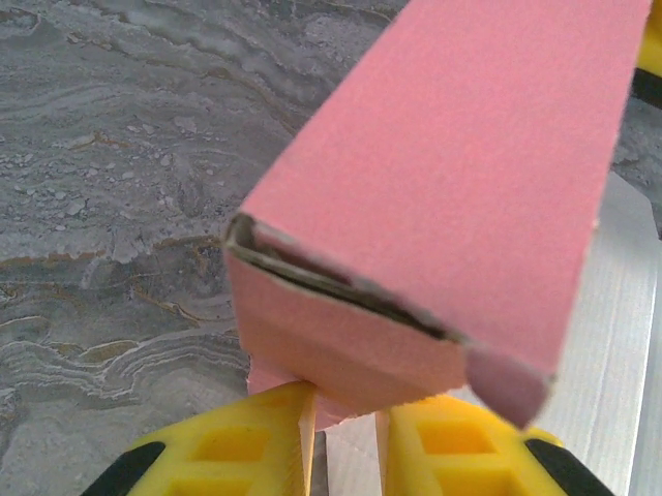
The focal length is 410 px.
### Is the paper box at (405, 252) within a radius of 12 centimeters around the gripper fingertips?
Yes.

